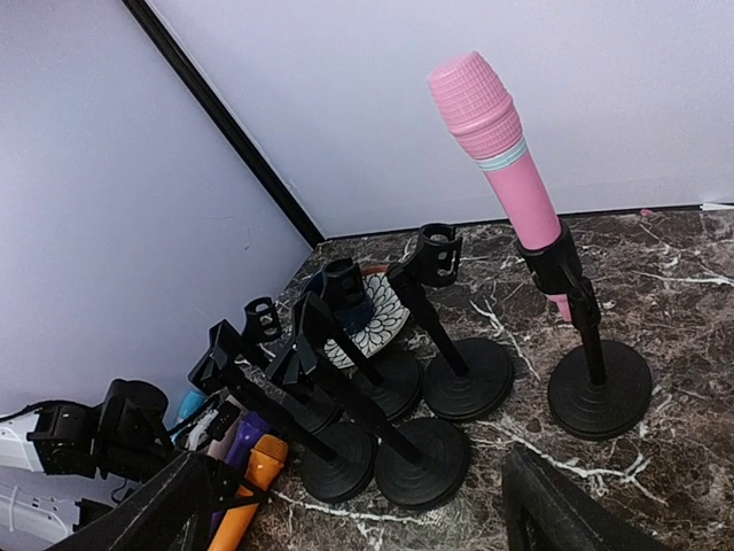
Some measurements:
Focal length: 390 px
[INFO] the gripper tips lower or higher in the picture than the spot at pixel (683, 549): Higher
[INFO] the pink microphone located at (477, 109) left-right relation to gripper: Right
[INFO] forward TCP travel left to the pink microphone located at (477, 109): 6.3 inches
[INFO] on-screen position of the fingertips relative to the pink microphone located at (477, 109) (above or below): Below
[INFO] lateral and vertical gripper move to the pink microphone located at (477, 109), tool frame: Right 2.7 inches, up 3.4 inches
